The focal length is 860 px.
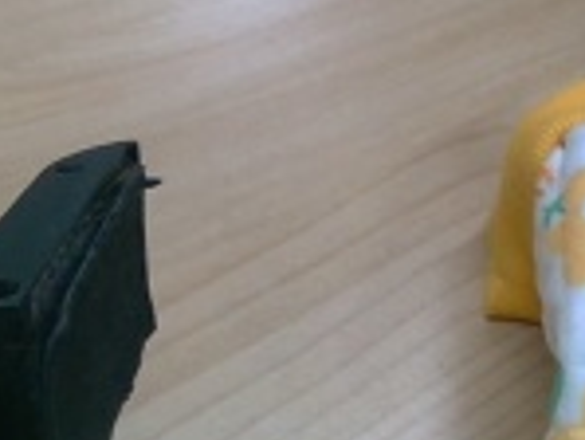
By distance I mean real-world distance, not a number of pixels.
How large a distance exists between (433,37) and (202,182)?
0.343ft

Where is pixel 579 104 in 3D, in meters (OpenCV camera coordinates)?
(0.074, -0.030, 0.217)

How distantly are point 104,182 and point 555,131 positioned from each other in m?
0.15

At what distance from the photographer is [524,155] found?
8.66 inches

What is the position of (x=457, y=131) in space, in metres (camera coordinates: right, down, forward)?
(0.053, -0.029, 0.272)

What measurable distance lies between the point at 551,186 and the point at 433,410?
0.06 meters

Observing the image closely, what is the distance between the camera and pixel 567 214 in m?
0.18

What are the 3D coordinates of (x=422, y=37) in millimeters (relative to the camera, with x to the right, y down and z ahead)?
(46, -65, 297)

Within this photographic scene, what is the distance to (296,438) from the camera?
20.7 cm

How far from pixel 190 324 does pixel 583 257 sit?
10.0 centimetres

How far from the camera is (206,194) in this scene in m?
0.25

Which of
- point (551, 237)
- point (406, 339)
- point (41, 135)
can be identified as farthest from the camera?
point (41, 135)

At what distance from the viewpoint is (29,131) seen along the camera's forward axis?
0.26 m

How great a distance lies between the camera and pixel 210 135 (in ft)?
0.86

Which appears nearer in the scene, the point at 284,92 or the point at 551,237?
the point at 551,237

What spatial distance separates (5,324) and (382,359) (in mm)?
162

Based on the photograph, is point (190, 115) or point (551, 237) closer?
point (551, 237)

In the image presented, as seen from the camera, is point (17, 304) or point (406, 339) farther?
point (406, 339)

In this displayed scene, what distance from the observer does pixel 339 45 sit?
0.29 meters

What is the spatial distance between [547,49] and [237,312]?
155 mm

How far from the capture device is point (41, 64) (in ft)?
0.90

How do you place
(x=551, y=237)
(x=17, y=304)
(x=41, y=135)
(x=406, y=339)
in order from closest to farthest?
(x=17, y=304)
(x=551, y=237)
(x=406, y=339)
(x=41, y=135)

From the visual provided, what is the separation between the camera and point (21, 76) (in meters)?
0.27
